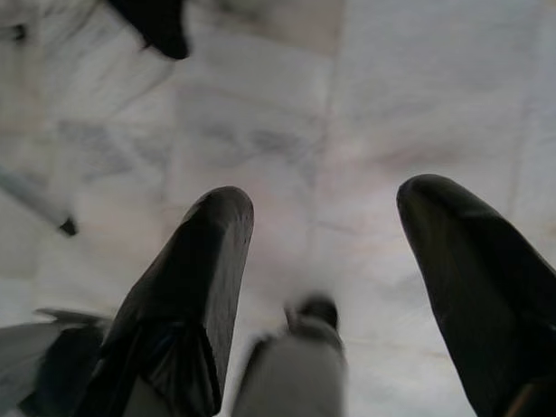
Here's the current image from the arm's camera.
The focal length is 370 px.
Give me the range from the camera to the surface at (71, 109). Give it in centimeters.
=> ~79.2 cm
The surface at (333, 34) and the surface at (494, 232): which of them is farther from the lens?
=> the surface at (333, 34)
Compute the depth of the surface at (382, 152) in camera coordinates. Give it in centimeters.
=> ~61.4 cm
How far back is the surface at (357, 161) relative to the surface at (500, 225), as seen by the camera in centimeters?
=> ~55.2 cm
